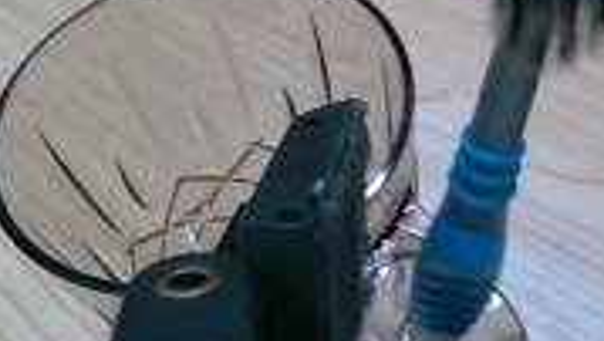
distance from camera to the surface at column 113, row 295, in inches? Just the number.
4.6
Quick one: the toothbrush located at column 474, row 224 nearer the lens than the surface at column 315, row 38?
yes
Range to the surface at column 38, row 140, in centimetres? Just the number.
15.5
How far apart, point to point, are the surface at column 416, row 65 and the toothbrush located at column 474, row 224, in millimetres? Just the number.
183
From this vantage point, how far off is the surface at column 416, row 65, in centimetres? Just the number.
26.9
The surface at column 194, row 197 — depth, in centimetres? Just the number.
20.9
